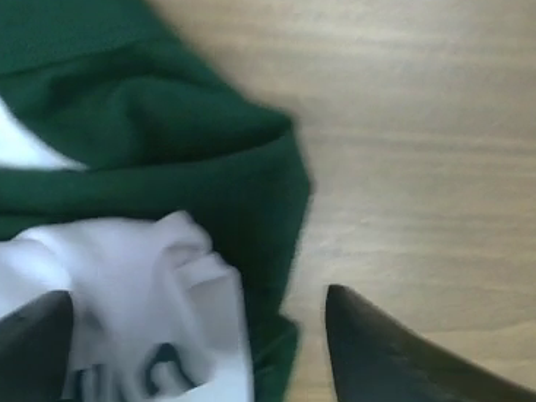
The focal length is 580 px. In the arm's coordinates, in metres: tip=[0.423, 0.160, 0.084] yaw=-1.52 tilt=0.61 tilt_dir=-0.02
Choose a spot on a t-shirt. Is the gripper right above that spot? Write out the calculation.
T-shirt: at (142, 282)
Going straight down, the gripper lands at: (197, 288)
Gap right in the picture ≈ -0.015 m
Gap up in the picture ≈ 0.003 m
Picture right, in the arm's axes = (cos(yaw), sin(yaw)) = (cos(-1.52), sin(-1.52)) = (0.051, -0.999)
Picture up, in the arm's axes = (-sin(yaw), cos(yaw)) = (0.999, 0.051)
Move = gap right × picture right + gap up × picture up = -0.015 × (0.051, -0.999) + 0.003 × (0.999, 0.051) = (0.002, 0.015) m
New position = tip + move = (0.423, 0.160) + (0.002, 0.015) = (0.425, 0.175) m
Distance to move = √(0.002² + 0.015²) = 0.015 m
Lined up (within 0.02 m)? 0.015 < 0.02, so yes
